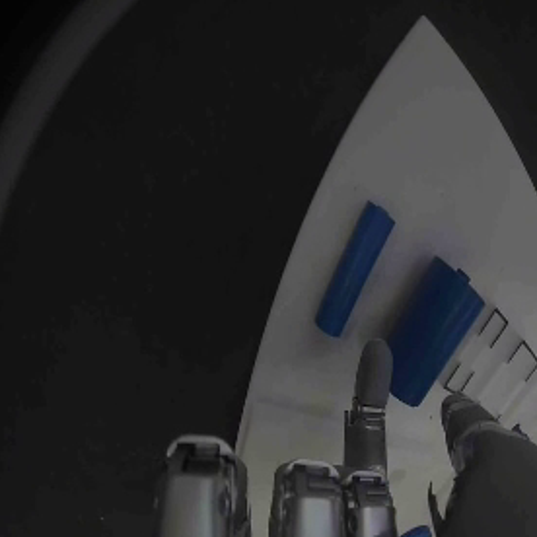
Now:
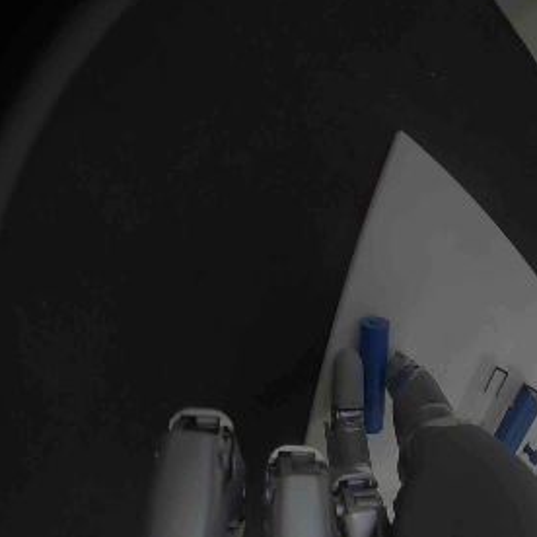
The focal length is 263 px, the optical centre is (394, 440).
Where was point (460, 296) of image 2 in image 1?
[467, 213]
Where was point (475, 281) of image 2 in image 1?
[486, 204]
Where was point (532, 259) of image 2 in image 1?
out of view
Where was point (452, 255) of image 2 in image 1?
[464, 164]
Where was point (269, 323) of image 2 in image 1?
[247, 169]
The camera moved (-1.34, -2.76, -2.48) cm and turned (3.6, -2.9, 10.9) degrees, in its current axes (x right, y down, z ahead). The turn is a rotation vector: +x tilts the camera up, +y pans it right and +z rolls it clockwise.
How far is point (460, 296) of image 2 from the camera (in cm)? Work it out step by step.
In image 1: (467, 213)
Lens distortion: too large to triangulate
Depth ≈ 15.0 cm
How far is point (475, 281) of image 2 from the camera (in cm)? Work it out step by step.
In image 1: (486, 204)
Lens distortion: too large to triangulate
Depth ≈ 15.0 cm
